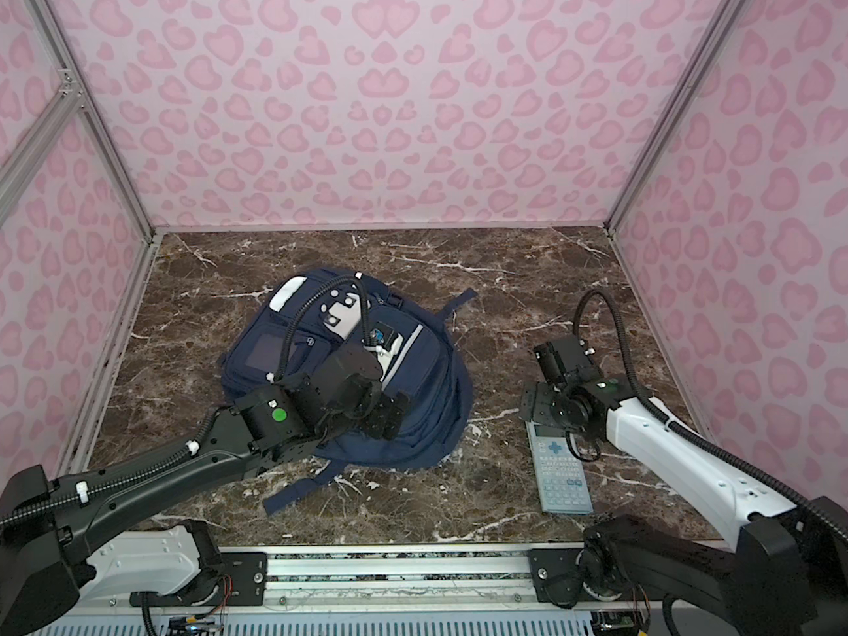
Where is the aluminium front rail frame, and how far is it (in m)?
(340, 585), 0.749 m
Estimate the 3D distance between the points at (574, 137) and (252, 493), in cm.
97.5
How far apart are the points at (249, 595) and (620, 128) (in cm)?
113.2
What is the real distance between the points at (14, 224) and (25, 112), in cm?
19.2
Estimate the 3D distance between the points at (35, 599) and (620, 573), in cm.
65.5
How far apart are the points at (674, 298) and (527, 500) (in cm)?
56.7
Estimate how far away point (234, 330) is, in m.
1.045
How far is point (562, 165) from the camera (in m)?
1.137
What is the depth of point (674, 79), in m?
0.974
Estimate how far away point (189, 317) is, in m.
1.068
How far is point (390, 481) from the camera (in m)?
0.845
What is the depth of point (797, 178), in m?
0.765
